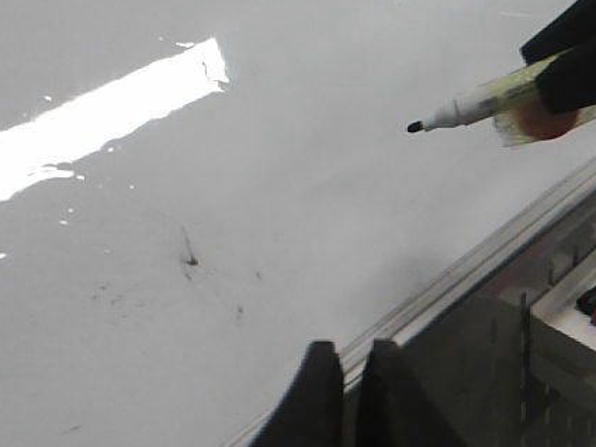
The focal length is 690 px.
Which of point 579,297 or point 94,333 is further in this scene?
point 579,297

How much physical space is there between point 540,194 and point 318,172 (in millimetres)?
155

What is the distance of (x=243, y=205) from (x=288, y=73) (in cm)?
9.3

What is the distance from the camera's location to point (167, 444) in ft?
1.037

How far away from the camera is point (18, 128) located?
0.347 metres

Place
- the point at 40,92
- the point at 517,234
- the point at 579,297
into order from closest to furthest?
the point at 40,92
the point at 517,234
the point at 579,297

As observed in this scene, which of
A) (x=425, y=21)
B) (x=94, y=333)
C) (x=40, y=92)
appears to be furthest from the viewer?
(x=425, y=21)

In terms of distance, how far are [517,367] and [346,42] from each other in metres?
0.328

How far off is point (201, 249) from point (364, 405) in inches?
10.37

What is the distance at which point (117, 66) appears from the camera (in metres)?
0.376

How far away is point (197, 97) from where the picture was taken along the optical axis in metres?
0.386

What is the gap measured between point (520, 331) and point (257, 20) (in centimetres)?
33.9

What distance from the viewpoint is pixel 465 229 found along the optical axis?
16.22 inches

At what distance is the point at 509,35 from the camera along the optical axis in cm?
49.1

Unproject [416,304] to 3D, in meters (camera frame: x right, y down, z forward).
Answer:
(0.065, 0.045, 0.380)

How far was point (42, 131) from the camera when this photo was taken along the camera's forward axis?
1.151 ft

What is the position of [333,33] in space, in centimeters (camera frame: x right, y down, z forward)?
(2.3, -12.1, 43.6)

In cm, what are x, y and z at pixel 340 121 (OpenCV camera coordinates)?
(2.6, -6.1, 41.2)

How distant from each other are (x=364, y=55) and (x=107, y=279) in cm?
21.3

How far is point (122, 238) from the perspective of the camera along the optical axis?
0.344 meters

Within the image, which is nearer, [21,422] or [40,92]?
[21,422]

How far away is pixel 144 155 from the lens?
14.30 inches

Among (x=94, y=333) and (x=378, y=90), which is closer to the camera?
(x=94, y=333)
